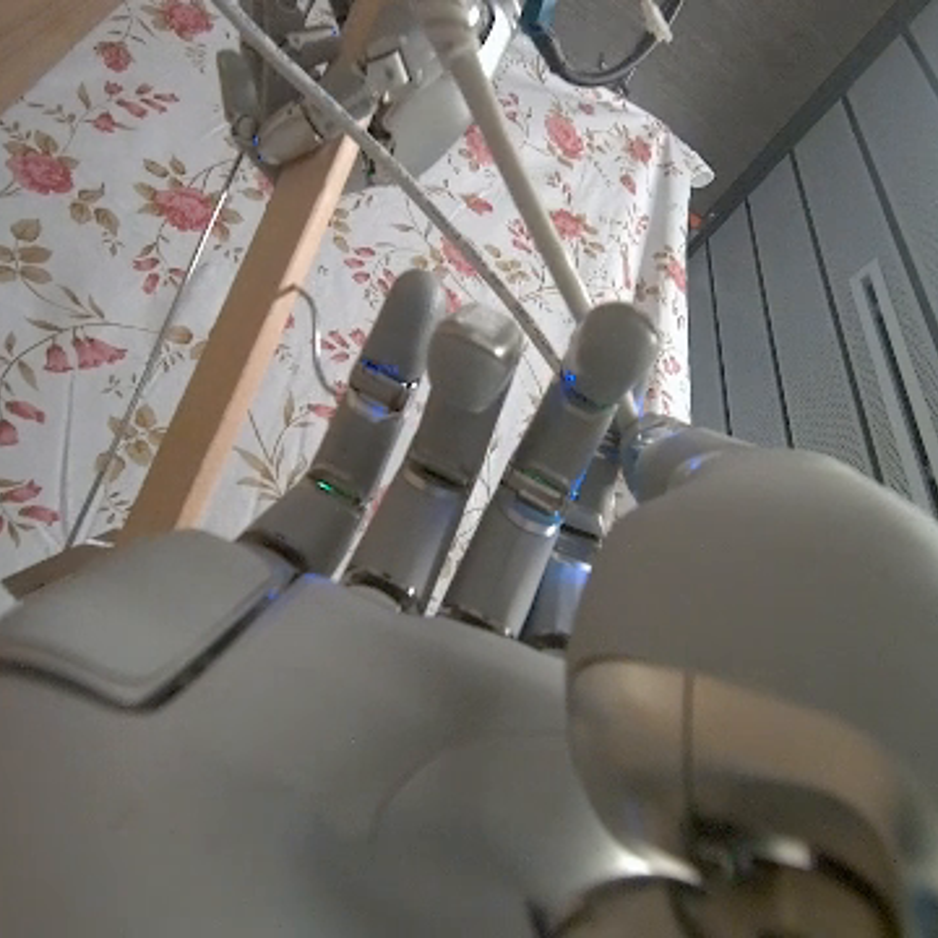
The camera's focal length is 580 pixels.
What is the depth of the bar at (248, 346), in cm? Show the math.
Physical span: about 2.9 cm
Endpoints: (213, 330), (272, 357)
Span in the image = sqrt((272 - 213)^2 + (357 - 330)^2) = 65 px
Distance = focal length * physical span / span in the image = 580 * 2.9 / 65 = 25.9 cm
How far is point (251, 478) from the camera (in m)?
0.516
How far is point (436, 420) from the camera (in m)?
0.122
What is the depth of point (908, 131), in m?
1.603
